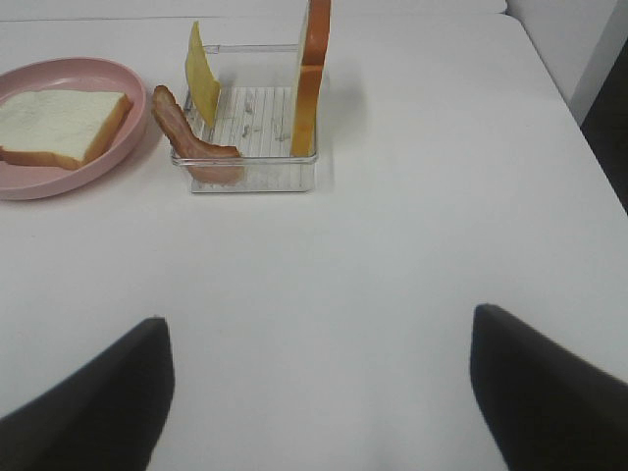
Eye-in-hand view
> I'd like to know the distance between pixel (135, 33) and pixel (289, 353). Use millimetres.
506 millimetres
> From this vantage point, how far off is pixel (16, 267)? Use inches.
16.7 inches
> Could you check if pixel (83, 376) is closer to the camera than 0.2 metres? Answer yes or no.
yes
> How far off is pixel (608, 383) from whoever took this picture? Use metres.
0.081 metres
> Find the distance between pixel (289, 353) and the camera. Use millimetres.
368 millimetres
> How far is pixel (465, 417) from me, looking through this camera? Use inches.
13.2 inches
